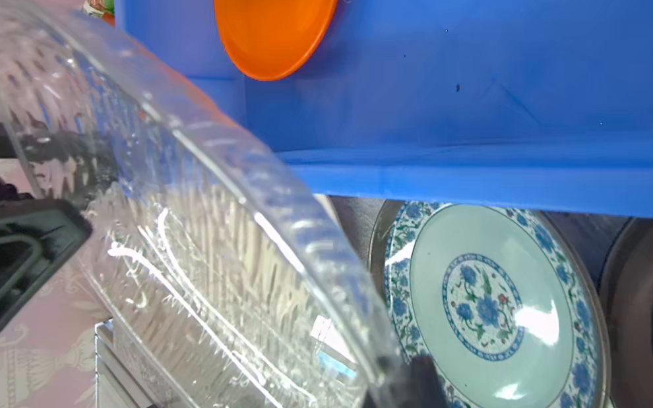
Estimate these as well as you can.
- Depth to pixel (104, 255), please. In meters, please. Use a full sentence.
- Pixel (104, 255) has a depth from the camera of 0.198 meters.
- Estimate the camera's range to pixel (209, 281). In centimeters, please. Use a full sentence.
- The estimated depth of pixel (209, 281) from the camera is 16.8 centimeters.
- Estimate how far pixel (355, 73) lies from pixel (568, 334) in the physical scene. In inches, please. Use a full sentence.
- A straight line from pixel (568, 334) to pixel (355, 73) would be 7.5 inches long.
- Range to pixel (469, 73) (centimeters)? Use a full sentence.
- In camera coordinates, pixel (469, 73) has a depth of 22.9 centimeters.
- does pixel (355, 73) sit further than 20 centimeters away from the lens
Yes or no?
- yes
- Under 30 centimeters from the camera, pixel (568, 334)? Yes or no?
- yes
